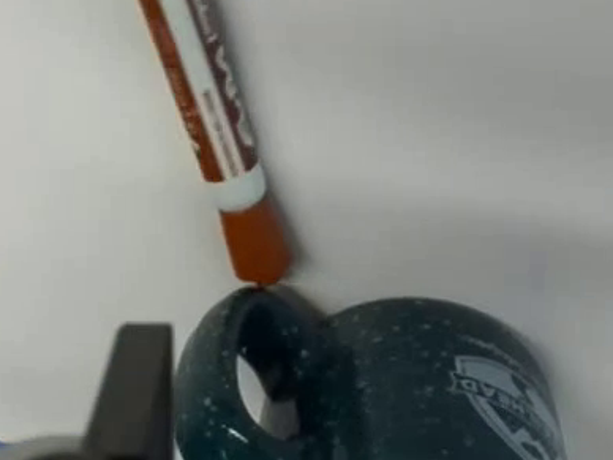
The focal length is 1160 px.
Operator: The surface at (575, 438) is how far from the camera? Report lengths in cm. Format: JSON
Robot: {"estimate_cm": 38.5}
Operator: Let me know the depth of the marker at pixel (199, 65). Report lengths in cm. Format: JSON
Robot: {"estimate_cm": 31.9}
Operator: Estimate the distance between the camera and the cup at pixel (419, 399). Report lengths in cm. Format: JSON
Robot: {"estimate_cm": 31.2}
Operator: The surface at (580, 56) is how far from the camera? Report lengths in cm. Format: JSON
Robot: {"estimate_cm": 32.2}
